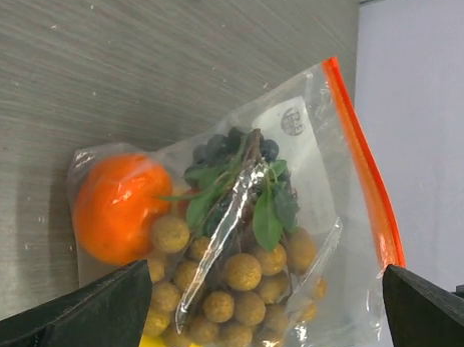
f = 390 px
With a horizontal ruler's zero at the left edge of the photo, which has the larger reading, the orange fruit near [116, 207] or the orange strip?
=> the orange strip
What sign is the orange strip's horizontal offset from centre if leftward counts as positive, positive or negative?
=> negative
